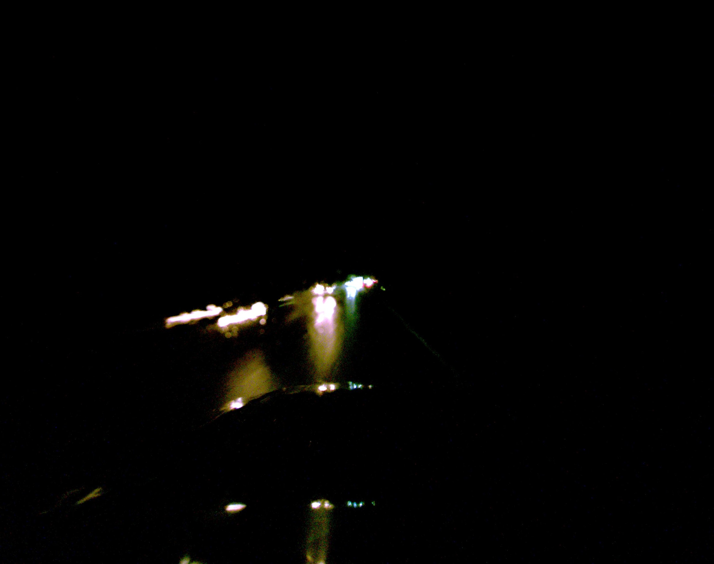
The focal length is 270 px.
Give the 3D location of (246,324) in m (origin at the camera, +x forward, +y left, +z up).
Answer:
(7.96, 3.43, -1.30)

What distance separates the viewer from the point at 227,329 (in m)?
7.79

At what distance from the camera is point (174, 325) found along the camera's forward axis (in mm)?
9866

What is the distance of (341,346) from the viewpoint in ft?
21.5

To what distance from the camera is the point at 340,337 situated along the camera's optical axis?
7.41m

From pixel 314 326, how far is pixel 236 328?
2.44 metres

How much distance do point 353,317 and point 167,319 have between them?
26.1 ft

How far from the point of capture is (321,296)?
29.5m

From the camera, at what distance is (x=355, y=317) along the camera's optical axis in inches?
444

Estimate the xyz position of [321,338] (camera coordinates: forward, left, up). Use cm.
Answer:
(728, 110, -155)

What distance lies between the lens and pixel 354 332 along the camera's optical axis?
8.06 m

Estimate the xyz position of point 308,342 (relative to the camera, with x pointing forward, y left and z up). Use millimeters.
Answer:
(6765, 1366, -1561)

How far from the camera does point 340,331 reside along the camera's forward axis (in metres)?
8.08

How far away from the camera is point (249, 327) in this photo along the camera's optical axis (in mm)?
7905
